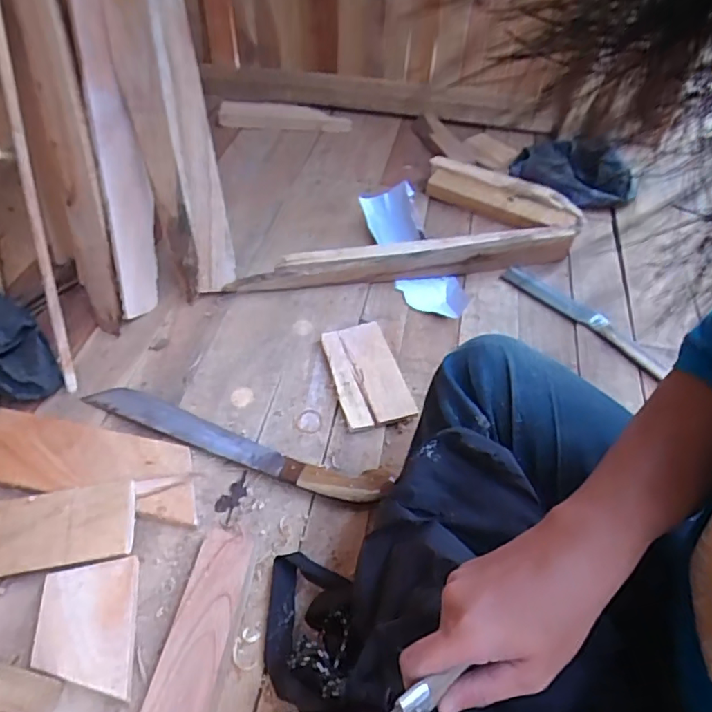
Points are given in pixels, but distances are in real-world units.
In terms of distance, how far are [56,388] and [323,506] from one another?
0.40m

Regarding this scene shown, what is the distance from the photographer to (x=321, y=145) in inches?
51.22

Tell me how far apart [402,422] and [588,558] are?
44.2 centimetres

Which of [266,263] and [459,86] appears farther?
[459,86]

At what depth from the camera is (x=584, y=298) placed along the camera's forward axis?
0.92 metres

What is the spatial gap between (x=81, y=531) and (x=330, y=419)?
324mm

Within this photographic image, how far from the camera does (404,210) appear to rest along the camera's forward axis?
1.00 m

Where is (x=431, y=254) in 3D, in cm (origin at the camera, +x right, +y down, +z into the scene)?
(12.8, -17.3, 93.3)

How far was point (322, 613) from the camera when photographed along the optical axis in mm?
553

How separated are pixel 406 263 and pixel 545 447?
498mm

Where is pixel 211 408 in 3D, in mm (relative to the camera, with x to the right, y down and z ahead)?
(-202, 73, 758)

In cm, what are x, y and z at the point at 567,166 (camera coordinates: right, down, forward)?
(44.0, -39.4, 113.5)

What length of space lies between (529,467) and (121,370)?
1.942 ft

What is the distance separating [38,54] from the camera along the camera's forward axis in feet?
2.40

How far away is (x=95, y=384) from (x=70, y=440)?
0.13 metres

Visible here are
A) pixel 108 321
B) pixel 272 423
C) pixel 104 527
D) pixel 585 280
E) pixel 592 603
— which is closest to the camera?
pixel 592 603

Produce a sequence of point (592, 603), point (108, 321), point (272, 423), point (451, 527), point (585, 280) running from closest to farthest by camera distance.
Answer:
1. point (592, 603)
2. point (451, 527)
3. point (272, 423)
4. point (108, 321)
5. point (585, 280)

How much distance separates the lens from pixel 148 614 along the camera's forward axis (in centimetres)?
57.7

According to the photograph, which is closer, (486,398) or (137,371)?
(486,398)

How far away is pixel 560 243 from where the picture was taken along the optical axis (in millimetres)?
965

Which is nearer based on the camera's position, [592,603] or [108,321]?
[592,603]

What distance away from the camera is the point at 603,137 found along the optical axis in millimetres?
1180

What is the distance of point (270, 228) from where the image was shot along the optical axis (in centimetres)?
106.5
